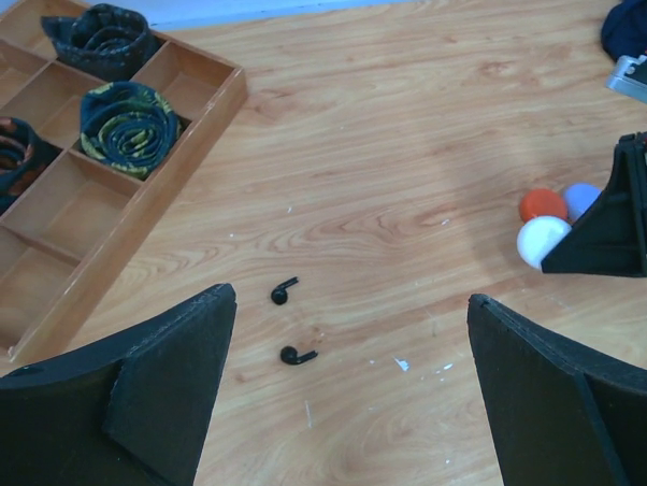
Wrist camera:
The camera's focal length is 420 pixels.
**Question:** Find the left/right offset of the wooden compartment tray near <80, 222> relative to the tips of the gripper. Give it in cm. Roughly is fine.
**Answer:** 27 to the left

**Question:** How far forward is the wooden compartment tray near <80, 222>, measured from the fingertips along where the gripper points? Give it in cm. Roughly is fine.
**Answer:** 19

